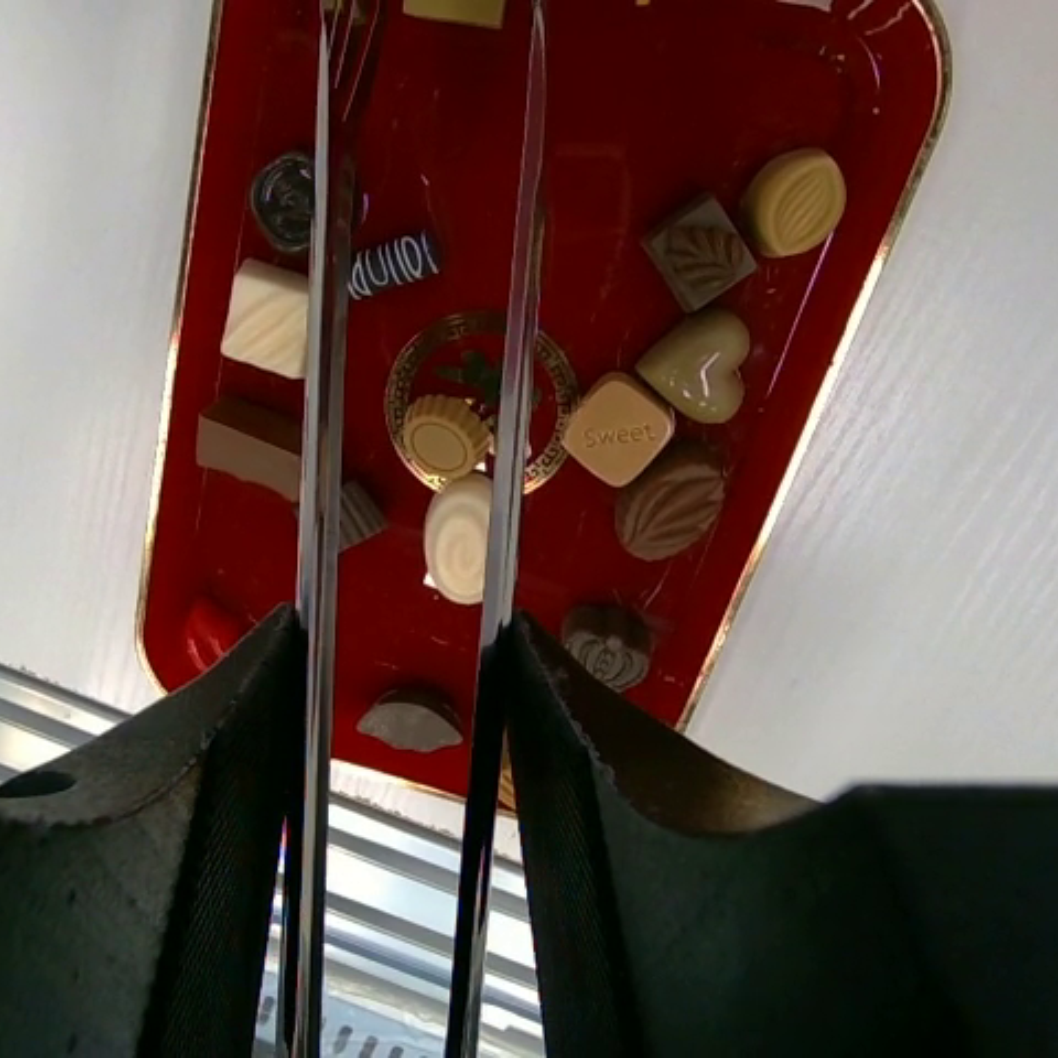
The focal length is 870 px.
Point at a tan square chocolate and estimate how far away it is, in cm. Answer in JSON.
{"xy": [622, 428], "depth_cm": 22.8}
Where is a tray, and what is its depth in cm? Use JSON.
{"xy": [675, 93], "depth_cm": 20.6}
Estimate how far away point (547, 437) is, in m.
0.242
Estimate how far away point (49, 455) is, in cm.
27.3
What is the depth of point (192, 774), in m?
0.077
